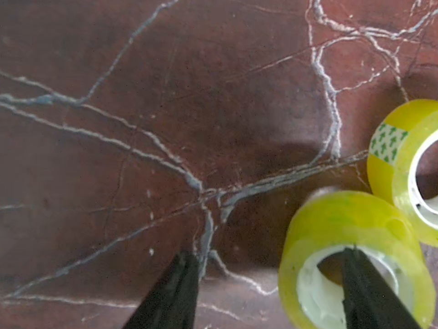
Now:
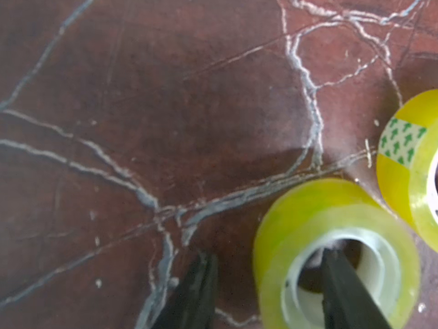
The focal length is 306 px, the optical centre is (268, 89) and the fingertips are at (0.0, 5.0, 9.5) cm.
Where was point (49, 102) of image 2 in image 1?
[118, 98]
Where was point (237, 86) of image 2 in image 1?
[270, 89]
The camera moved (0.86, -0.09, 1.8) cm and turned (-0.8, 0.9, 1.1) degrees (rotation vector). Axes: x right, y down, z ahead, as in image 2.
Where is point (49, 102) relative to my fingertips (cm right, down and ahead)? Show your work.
Same point in image 1: (118, 98)
Lens distortion: small
With the camera's turn undone = (118, 98) rotated by (0.8, -0.9, -1.1) degrees = (112, 97)
Shift in x = 112 - 49 = 63 px
Pixels from centre = 112 - 268 = -156 px
Depth = (focal length * move right - pixels from centre * move ahead) / shift = (306 * 0.86 - (-156) * 1.8) / 63 = (263.16 - (-280.8)) / 63 = 543.96 / 63 = 8.6 cm
Right of the camera = (x - centre x) * depth / focal length = (49 - 268) * 8.6 / 306 = -6.2 cm
Down from the camera = (y - centre y) * depth / focal length = (102 - 89) * 8.6 / 306 = 0.4 cm
Offset = (right, down, depth) - fingertips = (-6.2, 0.4, 8.6) - (0.0, 5.0, 9.5) = (-6.2, -4.6, -0.9) cm
Between the fingers? no
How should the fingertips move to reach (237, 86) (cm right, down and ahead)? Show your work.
Same point in image 1: (270, 89)
Lens distortion: small
With the camera's turn undone = (270, 89) rotated by (0.8, -0.9, -1.1) degrees = (265, 85)
Shift in x = 265 - 237 = 28 px
Pixels from centre = 265 - 268 = -3 px
Depth = (focal length * move right - pixels from centre * move ahead) / shift = (306 * 0.86 - (-3) * 1.8) / 28 = (263.16 - (-5.4)) / 28 = 268.56 / 28 = 9.6 cm
Right of the camera = (x - centre x) * depth / focal length = (237 - 268) * 9.6 / 306 = -1.0 cm
Down from the camera = (y - centre y) * depth / focal length = (86 - 89) * 9.6 / 306 = -0.1 cm
Offset = (right, down, depth) - fingertips = (-1.0, -0.1, 9.6) - (0.0, 5.0, 9.5) = (-1.0, -5.1, 0.1) cm
Between the fingers? no
